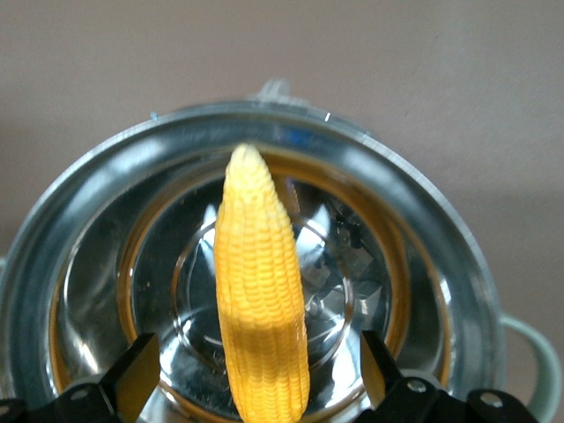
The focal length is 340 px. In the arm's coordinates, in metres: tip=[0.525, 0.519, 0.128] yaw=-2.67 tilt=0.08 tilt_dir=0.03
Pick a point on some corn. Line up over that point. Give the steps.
Corn: pixel (261, 309)
Spot straight below the gripper: (264, 327)
Gap right in the image: about -0.002 m
Gap up in the image: about 0.010 m
Image right, in the arm's axes = (cos(yaw), sin(yaw)) = (cos(-2.67), sin(-2.67)) = (-0.891, -0.454)
Image up, in the arm's axes = (-sin(yaw), cos(yaw)) = (0.454, -0.891)
Move = gap right * image right + gap up * image up = -0.002 * (-0.891, -0.454) + 0.010 * (0.454, -0.891) = (0.006, -0.008) m
New position = tip + move = (0.525, 0.519) + (0.006, -0.008) = (0.531, 0.511) m
Length of the move = sqrt(0.006^2 + (-0.008)^2) = 0.010 m
Lined up to begin with (within 0.02 m)? 0.010 < 0.02, so yes
